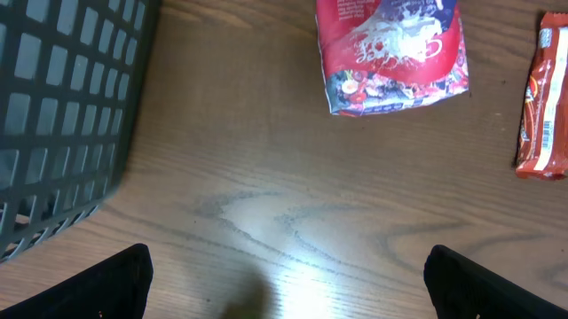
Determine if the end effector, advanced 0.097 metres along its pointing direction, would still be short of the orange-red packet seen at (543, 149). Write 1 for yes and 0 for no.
1
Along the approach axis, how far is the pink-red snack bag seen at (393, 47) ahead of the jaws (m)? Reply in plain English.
Measured along the approach axis, the fingertips are short of the pink-red snack bag seen at (393, 47) by 0.211 metres.
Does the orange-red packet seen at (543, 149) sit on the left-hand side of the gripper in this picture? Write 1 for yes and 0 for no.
0
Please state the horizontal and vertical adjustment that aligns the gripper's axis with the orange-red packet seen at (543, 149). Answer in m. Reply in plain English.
The alignment correction needed for the orange-red packet seen at (543, 149) in the gripper's frame is 0.273 metres to the right and 0.051 metres down.
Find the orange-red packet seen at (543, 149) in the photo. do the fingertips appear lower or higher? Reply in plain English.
In the photo, the fingertips appear lower than the orange-red packet seen at (543, 149).
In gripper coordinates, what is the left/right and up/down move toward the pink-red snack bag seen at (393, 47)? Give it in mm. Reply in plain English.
Aligning the claw with the pink-red snack bag seen at (393, 47) in the gripper's own frame takes 98 millimetres to the right and 49 millimetres up.
